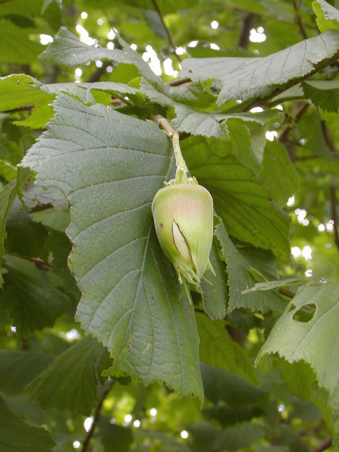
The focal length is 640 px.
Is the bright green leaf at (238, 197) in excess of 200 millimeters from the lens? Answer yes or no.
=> yes
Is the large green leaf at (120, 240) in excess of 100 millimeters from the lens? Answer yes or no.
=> yes
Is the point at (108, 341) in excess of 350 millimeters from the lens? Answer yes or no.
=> no
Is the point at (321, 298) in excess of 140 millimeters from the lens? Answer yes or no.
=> yes
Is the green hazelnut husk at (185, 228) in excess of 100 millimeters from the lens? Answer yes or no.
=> yes
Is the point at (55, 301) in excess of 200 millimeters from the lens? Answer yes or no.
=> yes
